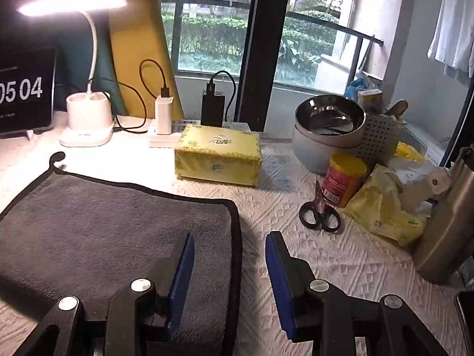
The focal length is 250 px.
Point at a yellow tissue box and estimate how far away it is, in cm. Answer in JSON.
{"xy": [206, 152], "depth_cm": 33.8}
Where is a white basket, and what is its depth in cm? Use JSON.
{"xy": [380, 136], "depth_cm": 39.3}
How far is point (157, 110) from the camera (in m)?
0.40
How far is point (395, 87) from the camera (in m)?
1.82
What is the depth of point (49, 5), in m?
0.21
